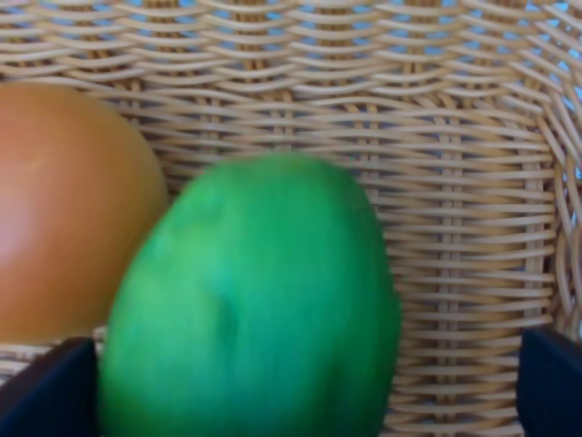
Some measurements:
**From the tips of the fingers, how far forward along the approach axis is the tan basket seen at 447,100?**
Still 75 millimeters.

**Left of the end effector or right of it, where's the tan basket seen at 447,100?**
My answer: right.

